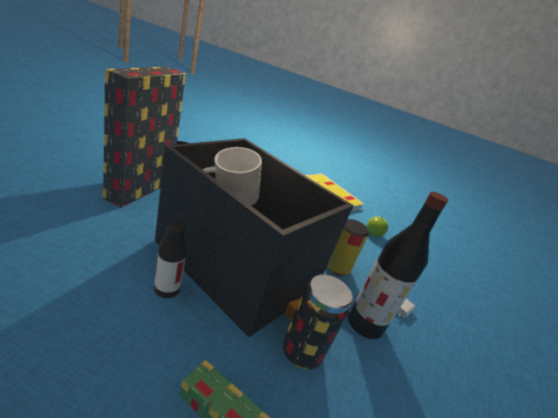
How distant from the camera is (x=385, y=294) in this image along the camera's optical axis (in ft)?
1.99

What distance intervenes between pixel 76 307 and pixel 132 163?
0.34 metres

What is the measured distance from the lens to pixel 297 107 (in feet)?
6.99

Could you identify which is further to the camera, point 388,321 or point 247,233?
point 388,321

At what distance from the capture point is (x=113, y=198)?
2.606 ft

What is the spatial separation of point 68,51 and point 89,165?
128.6 cm

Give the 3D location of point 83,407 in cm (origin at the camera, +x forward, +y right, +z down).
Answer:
(43.2, -24.6, 25.0)

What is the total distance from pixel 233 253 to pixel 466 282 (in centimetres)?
69.3

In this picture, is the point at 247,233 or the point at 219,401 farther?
the point at 247,233

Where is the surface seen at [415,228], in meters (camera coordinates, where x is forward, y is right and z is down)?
(0.566, 0.225, 0.032)

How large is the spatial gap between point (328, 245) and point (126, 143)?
18.47 inches

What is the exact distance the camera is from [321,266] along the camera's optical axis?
0.67m

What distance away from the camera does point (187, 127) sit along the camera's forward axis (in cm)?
134.4

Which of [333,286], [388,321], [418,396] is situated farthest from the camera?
[388,321]

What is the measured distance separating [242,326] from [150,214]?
1.224 ft

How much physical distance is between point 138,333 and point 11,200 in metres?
0.44

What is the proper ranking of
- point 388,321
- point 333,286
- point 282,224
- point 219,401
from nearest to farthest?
point 219,401
point 333,286
point 388,321
point 282,224

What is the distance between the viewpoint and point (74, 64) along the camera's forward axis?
1.64 metres

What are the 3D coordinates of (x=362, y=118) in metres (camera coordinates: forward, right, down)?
(2.358, 0.571, -0.619)

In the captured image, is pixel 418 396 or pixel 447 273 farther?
pixel 447 273

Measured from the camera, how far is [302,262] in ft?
1.93

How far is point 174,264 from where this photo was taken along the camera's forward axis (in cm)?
57.5

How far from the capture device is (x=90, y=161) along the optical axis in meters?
0.94
